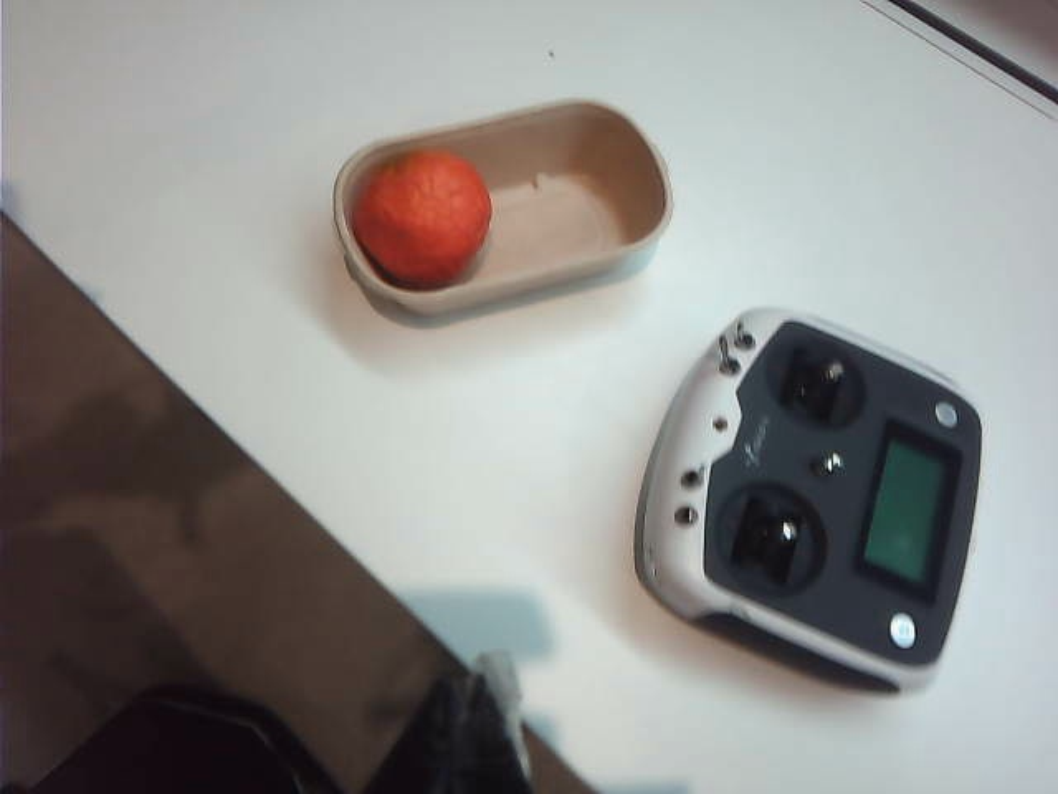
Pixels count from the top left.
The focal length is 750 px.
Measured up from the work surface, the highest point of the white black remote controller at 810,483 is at 6.0 cm.
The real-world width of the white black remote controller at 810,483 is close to 15.6 cm.
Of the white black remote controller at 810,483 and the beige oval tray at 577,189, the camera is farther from the beige oval tray.
